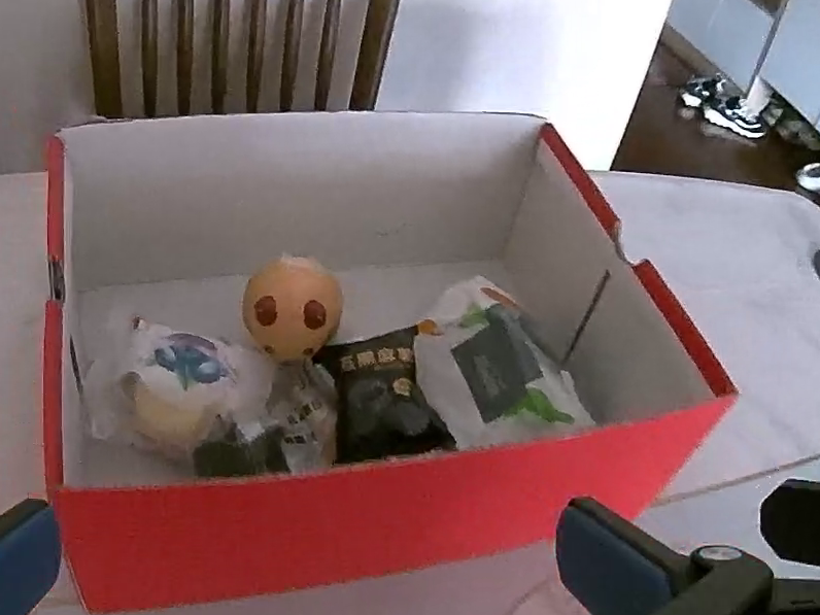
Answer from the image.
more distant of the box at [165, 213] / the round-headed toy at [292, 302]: the box
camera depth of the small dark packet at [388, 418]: 34.3 centimetres
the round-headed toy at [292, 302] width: 4.8 centimetres
